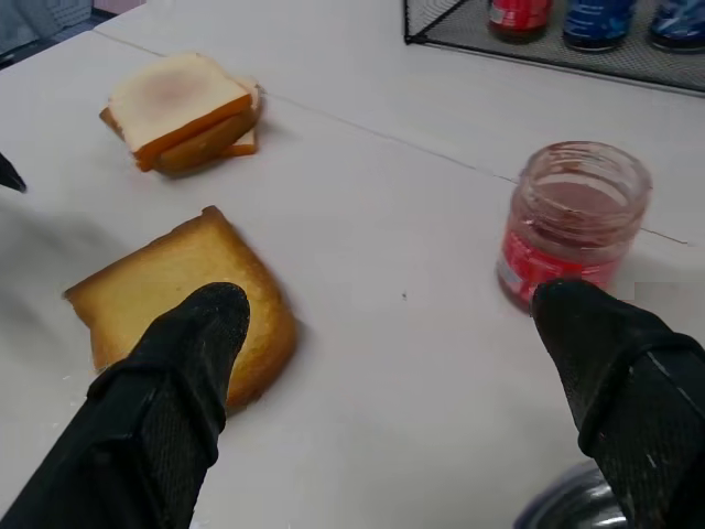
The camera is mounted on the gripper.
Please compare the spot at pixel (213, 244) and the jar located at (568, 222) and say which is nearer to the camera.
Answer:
The nearer one is the jar located at (568, 222).
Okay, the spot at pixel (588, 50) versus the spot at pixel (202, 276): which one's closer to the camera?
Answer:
Closer: the spot at pixel (202, 276)
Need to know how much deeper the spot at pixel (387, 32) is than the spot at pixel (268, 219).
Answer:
16.7 cm, approximately.
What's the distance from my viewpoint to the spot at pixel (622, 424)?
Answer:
Roughly 7.0 cm from the viewpoint.
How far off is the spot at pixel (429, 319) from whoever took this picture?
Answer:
About 24.7 cm from the camera.
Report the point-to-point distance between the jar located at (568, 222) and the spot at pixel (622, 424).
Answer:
~14.0 cm
